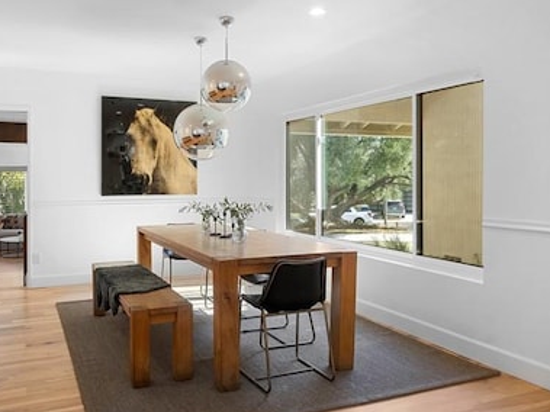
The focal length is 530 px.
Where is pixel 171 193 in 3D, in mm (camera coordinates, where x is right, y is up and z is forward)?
(-1257, 153, 6391)

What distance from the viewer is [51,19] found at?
382 centimetres

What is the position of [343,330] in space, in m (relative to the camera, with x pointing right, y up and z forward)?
(0.42, -0.77, 3.40)

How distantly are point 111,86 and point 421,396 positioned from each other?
15.4 ft

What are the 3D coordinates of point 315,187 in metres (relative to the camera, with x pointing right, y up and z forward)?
(0.43, 0.20, 5.76)

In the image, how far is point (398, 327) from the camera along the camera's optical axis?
4293mm

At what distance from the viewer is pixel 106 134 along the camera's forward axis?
5.97 metres

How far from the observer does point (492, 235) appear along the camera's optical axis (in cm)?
351

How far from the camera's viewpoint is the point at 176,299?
3381 millimetres

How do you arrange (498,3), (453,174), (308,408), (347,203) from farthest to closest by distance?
(347,203) > (453,174) > (498,3) > (308,408)

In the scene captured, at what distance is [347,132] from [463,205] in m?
1.63

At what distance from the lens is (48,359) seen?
3.55 metres

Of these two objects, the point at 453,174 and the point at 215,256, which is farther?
the point at 453,174

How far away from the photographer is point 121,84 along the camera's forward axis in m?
6.05

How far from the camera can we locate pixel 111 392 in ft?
9.83

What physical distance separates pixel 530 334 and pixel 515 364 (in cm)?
22

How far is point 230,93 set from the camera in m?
3.30

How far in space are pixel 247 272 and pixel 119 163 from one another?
11.3 ft

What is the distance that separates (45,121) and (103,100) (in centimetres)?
67

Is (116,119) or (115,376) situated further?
(116,119)

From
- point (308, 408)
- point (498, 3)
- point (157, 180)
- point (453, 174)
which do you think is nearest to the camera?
point (308, 408)

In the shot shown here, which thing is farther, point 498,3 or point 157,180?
point 157,180

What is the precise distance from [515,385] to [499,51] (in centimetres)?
203
